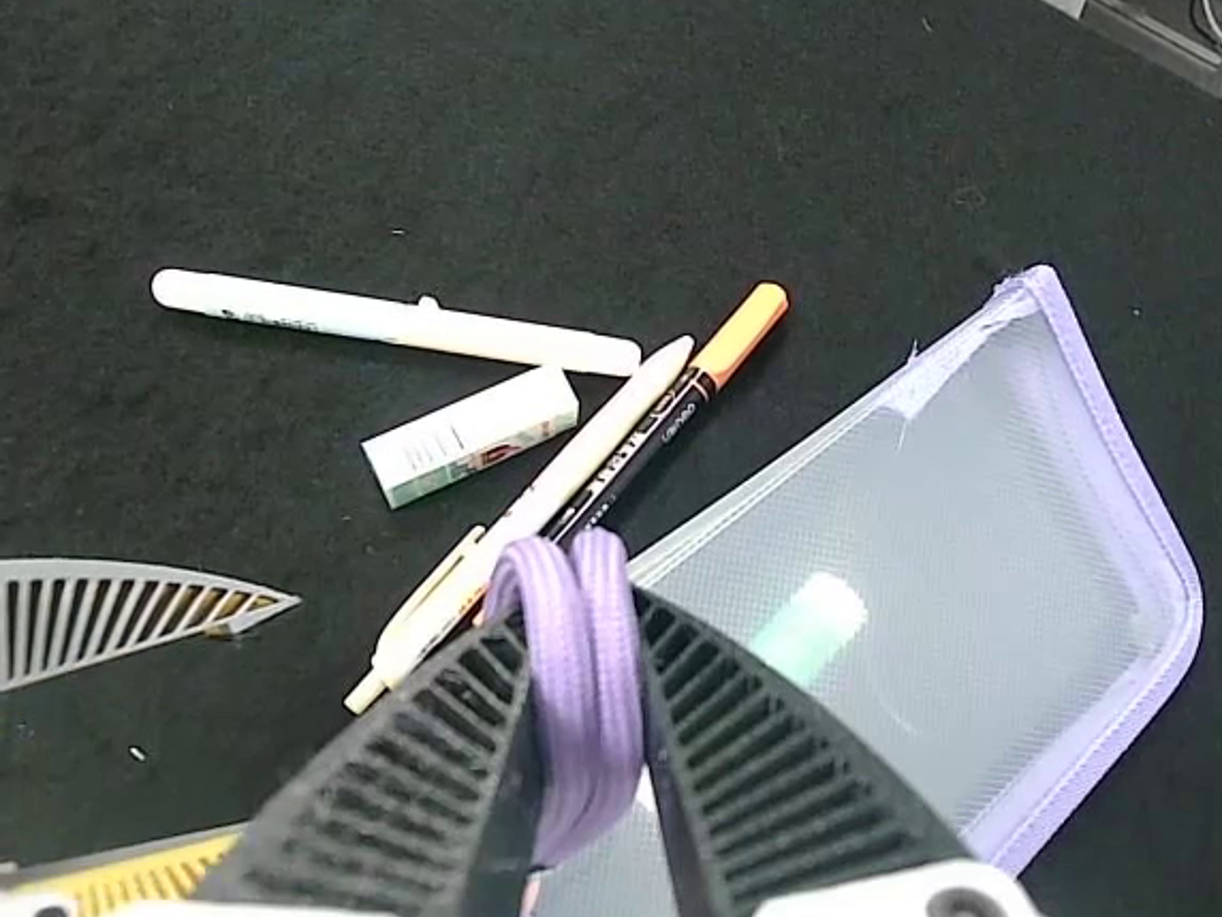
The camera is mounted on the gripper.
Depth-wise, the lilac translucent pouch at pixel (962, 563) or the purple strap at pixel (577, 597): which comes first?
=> the purple strap
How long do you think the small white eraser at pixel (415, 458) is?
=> 6.0 cm
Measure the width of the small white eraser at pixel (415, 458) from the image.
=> 2.0 cm
